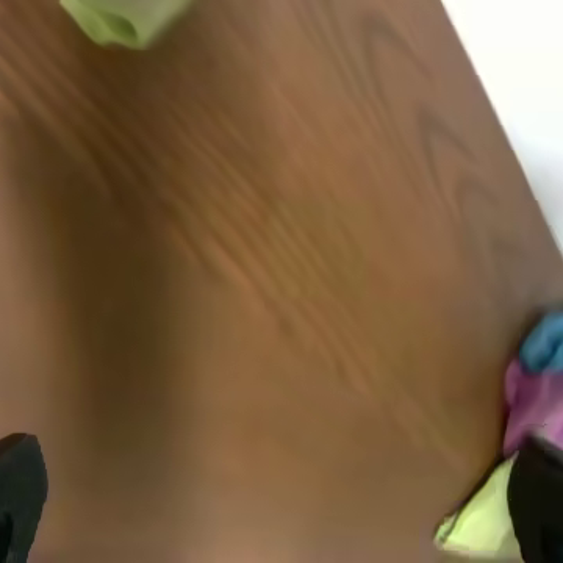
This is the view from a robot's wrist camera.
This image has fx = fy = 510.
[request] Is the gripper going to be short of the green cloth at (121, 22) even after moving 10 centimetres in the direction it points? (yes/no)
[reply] yes
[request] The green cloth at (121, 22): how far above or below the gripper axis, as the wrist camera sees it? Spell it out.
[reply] up eight centimetres
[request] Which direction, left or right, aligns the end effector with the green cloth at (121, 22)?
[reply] left
